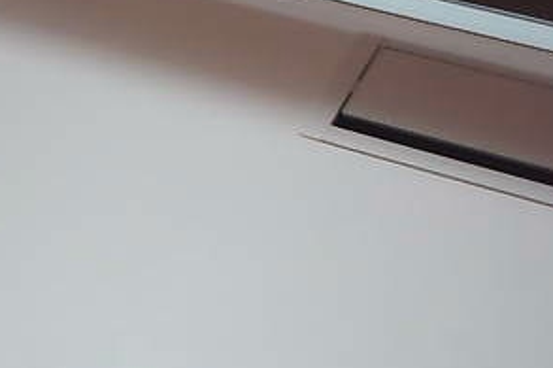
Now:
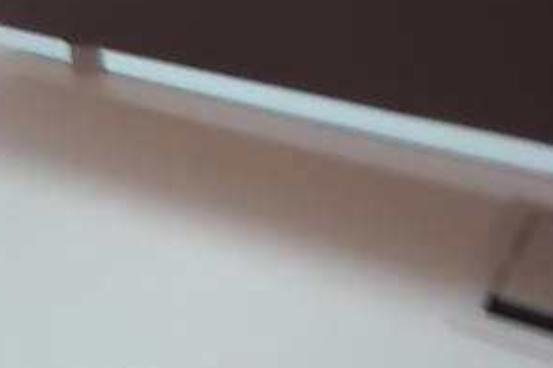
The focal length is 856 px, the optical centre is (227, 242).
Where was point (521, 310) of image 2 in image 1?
[366, 125]
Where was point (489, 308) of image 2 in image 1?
[337, 124]
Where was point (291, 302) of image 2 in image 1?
[162, 121]
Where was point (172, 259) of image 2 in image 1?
[48, 85]
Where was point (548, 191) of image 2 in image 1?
[390, 25]
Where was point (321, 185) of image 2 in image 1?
[187, 19]
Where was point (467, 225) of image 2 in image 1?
[319, 54]
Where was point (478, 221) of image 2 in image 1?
[329, 51]
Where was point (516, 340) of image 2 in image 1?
[358, 148]
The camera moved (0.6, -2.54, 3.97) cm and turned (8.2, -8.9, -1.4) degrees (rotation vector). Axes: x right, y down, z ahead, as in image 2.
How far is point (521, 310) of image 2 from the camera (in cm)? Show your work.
Same point in image 1: (366, 125)
Lens distortion: small
Corrected for the turn = (366, 125) rotated by (-8.2, 8.9, 1.4) degrees = (507, 252)
Shift in y = 252 - 310 = -58 px
Pixels from centre = 252 - 242 = 10 px
Depth = (focal length * move down - pixels from centre * move ahead) / shift = (856 * (-2.54) - 10 * 3.97) / (-58) = (-2174.24 - 39.7) / (-58) = -2213.94 / (-58) = 38.2 cm
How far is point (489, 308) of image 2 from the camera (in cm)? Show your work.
Same point in image 1: (337, 124)
Lens distortion: small
Corrected for the turn = (337, 124) rotated by (-8.2, 8.9, 1.4) degrees = (476, 250)
Shift in y = 250 - 308 = -58 px
Pixels from centre = 250 - 242 = 8 px
Depth = (focal length * move down - pixels from centre * move ahead) / shift = (856 * (-2.54) - 8 * 3.97) / (-58) = (-2174.24 - 31.76) / (-58) = -2206 / (-58) = 38.0 cm
